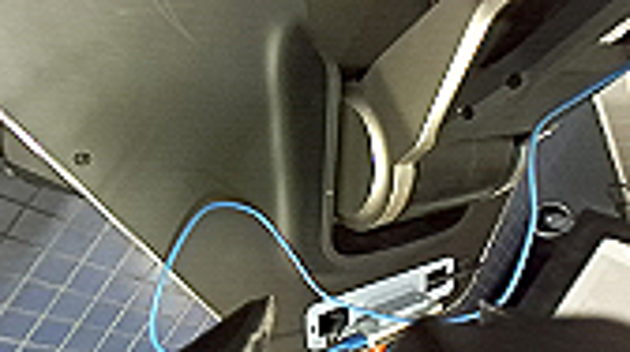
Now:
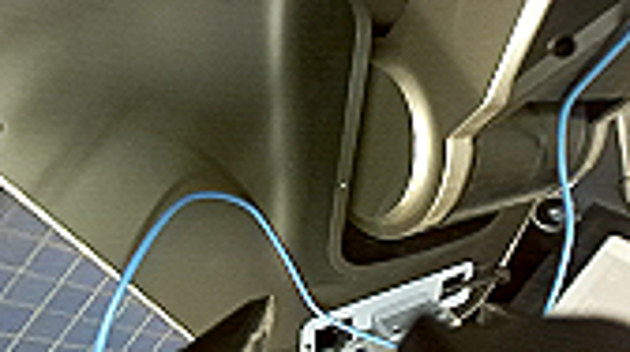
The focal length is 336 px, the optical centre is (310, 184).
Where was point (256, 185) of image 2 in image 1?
[261, 194]
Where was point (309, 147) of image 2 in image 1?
[301, 164]
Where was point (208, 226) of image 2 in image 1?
[226, 227]
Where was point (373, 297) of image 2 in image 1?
[365, 287]
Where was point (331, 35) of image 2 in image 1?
[312, 81]
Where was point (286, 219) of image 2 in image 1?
[288, 220]
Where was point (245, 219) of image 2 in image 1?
[252, 221]
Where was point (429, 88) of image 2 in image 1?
[382, 115]
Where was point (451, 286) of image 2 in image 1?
[436, 278]
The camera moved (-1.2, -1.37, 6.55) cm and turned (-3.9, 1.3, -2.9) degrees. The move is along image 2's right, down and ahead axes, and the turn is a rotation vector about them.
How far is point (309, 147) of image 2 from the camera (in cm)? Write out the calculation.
Same point in image 1: (301, 164)
Lens distortion: small
With the camera's turn undone = (301, 164) rotated by (3.9, -1.3, 2.9) degrees = (295, 140)
Shift in x = 295 − 309 = -14 px
Pixels from centre = 295 − 310 = -15 px
Depth = (focal length × move right − pixels from centre × move ahead) / shift = (336 × (-1.2) − (-15) × 6.55) / (-14) = (-403.2 − (-98.25)) / (-14) = -304.95 / (-14) = 21.8 cm
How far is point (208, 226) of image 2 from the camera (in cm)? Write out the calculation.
Same point in image 1: (226, 227)
Lens distortion: small
With the camera's turn undone = (226, 227) rotated by (3.9, -1.3, 2.9) degrees = (217, 200)
Shift in y = 200 − 226 = -26 px
Pixels from centre = 200 − 184 = 16 px
Depth = (focal length × move down − pixels from centre × move ahead) / shift = (336 × (-1.37) − 16 × 6.55) / (-26) = (-460.32 − 104.8) / (-26) = -565.12 / (-26) = 21.7 cm
